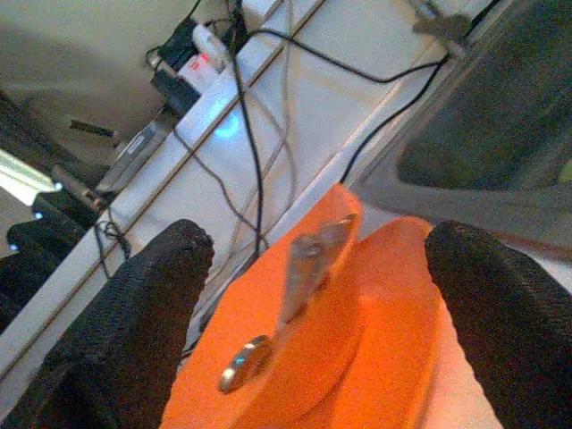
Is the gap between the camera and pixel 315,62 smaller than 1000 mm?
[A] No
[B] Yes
B

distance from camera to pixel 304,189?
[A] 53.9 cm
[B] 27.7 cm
A

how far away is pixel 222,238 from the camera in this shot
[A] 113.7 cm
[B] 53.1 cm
B

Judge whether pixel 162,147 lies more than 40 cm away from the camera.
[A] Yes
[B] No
A

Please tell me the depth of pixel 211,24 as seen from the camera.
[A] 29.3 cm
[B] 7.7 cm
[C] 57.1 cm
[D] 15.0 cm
C

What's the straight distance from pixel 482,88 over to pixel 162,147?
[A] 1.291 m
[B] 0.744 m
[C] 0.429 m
C

